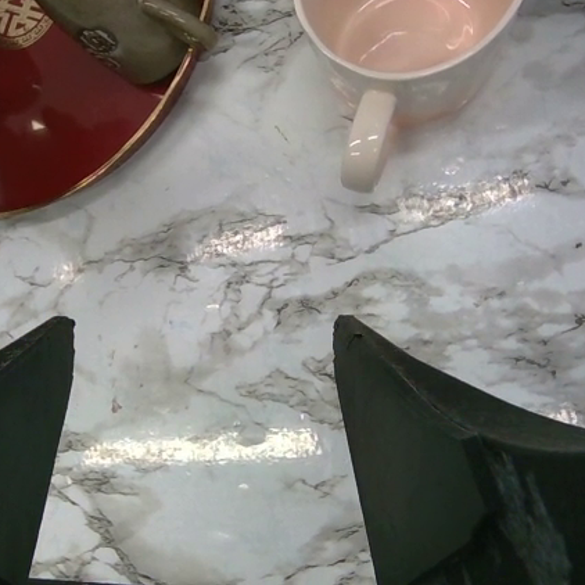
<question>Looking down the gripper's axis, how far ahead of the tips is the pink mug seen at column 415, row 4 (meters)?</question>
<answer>About 0.204 m</answer>
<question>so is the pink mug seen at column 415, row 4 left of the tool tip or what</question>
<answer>No</answer>
